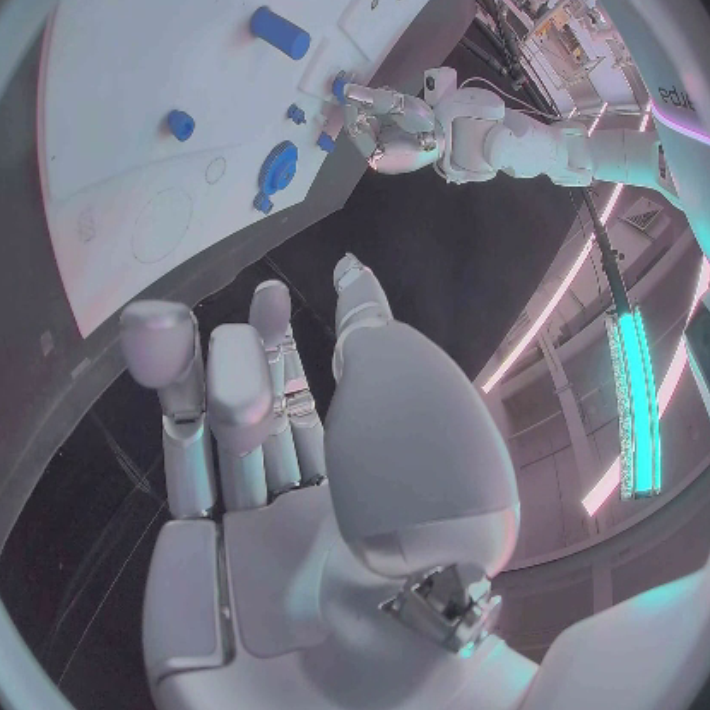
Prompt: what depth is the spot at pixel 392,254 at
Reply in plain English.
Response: About 1.000 m.

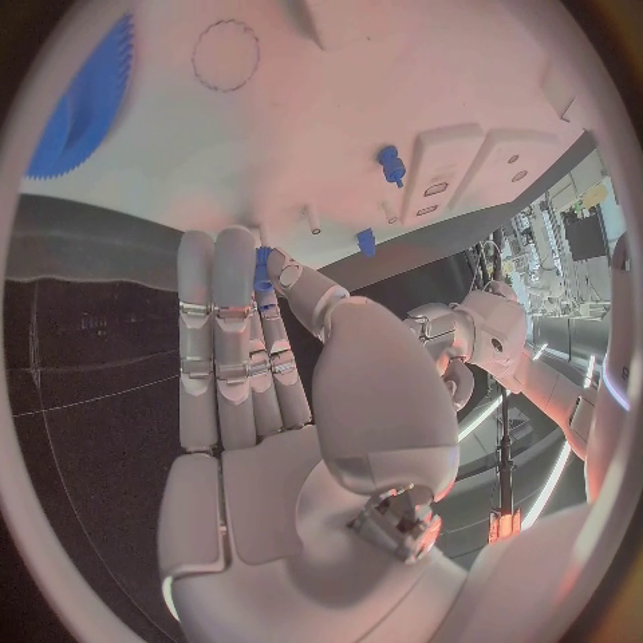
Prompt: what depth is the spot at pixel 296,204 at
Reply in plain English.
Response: About 0.123 m.

